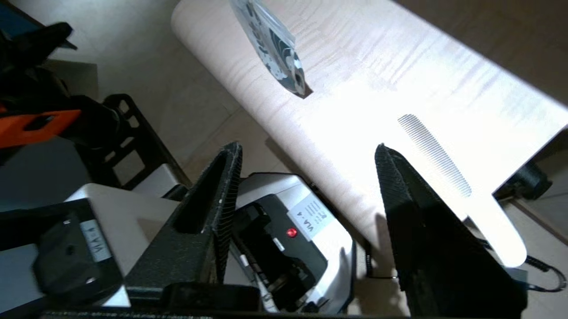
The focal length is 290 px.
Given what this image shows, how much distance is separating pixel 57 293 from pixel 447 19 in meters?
0.46

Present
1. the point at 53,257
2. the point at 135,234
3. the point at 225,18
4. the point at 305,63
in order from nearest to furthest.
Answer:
1. the point at 53,257
2. the point at 135,234
3. the point at 305,63
4. the point at 225,18

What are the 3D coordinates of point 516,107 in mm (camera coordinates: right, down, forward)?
(221, -50, 269)

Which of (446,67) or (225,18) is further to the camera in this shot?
(225,18)

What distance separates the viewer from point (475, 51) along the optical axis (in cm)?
29.3

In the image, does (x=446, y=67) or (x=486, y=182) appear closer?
(x=486, y=182)

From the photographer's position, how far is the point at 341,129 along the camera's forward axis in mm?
313

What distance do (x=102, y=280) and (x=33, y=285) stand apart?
0.06m

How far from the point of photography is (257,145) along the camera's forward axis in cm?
118.4

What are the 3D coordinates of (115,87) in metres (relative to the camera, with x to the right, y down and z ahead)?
(-0.932, -0.398, 1.572)

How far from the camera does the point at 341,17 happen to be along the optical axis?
34.8 cm

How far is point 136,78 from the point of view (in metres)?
1.53

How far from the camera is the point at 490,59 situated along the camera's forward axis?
28.7 centimetres

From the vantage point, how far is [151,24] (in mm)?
1580

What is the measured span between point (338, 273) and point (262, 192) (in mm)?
317

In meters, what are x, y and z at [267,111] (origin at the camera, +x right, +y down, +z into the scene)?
(-0.021, -0.058, 0.348)

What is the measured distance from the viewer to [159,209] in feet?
1.23

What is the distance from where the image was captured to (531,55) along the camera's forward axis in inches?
10.90

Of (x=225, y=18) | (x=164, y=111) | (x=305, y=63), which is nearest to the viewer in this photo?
(x=305, y=63)

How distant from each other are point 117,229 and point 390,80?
317mm

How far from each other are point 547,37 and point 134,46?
1.78m

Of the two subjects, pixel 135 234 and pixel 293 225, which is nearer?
pixel 135 234

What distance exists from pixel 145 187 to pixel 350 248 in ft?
1.76
